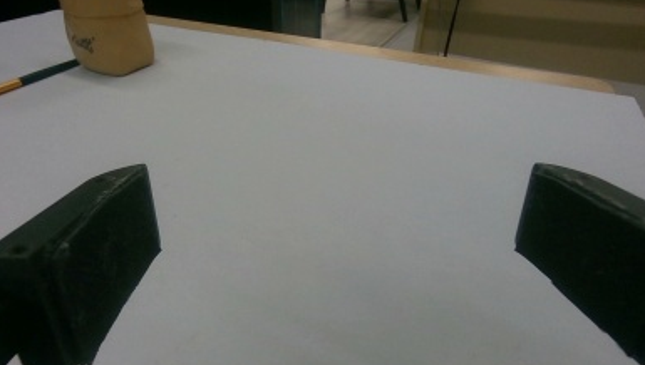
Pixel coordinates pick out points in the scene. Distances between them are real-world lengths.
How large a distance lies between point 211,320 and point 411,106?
0.817 ft

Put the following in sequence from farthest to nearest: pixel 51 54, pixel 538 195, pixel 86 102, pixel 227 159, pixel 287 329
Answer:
pixel 51 54
pixel 86 102
pixel 227 159
pixel 287 329
pixel 538 195

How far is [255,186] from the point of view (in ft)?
0.771

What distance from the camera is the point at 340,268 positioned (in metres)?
0.183

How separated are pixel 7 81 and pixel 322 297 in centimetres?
40.7

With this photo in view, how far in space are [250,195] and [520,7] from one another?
148.3 cm

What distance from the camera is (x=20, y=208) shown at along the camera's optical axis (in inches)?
8.36

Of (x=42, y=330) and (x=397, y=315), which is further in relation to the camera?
(x=397, y=315)

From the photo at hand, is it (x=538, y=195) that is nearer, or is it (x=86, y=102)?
(x=538, y=195)

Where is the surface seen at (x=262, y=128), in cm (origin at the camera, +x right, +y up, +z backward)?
(-4.9, 4.4, -29.5)

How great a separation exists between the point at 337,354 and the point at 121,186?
0.370ft

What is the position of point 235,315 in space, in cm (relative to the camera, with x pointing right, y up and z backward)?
(-3.9, -6.0, -16.2)

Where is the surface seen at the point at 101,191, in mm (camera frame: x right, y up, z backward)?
(-44, -2, -71)

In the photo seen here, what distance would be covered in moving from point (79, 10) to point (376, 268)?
36.2cm

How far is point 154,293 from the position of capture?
169 mm

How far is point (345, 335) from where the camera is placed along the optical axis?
15.5 centimetres

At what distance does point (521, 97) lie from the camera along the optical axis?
1.131 feet

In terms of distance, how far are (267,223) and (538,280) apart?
0.465 feet

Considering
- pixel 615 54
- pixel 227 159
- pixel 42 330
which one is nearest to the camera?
pixel 42 330

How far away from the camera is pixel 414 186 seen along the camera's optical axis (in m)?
0.237

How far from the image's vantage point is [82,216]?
63 millimetres

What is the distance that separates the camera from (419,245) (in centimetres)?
19.7

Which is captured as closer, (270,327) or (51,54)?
(270,327)
